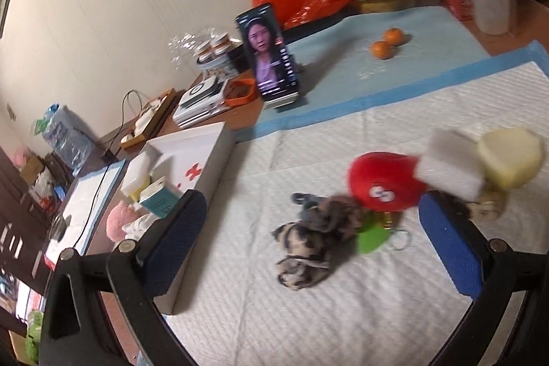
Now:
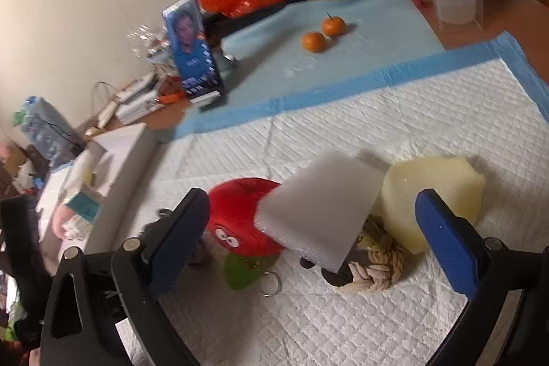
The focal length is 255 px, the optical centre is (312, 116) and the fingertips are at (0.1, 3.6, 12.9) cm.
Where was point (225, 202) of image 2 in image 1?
[379, 168]
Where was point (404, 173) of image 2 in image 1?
[491, 140]
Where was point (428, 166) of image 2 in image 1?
[505, 134]
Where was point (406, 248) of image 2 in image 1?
[502, 189]
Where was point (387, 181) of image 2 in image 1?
[483, 145]
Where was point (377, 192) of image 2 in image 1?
[477, 154]
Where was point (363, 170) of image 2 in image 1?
[463, 140]
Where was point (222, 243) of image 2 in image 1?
[372, 201]
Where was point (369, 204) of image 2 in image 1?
[477, 160]
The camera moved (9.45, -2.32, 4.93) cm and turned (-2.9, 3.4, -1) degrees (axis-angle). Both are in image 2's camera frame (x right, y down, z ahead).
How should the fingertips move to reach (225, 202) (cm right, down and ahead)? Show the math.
Match in image 1: (379, 168)
Lens distortion: too large to triangulate
Depth ~ 14.6 cm
Right of the camera ~ -5.5 cm
Down from the camera ~ 5.4 cm
Offset = (right, down, depth) - fingertips = (-5.5, 5.4, 14.6) - (0.1, 3.6, 12.9) = (-5.6, 1.8, 1.7) cm
Is that point where the fingertips would close? no
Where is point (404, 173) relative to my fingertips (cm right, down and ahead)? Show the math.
Match in image 1: (491, 140)
Lens distortion: too large to triangulate
Depth ~ 15.2 cm
Right of the camera ~ 5.8 cm
Down from the camera ~ 3.6 cm
Offset = (right, down, depth) - fingertips = (5.8, 3.6, 15.2) - (0.1, 3.6, 12.9) = (5.7, 0.0, 2.3) cm
Is that point where the fingertips would close? no
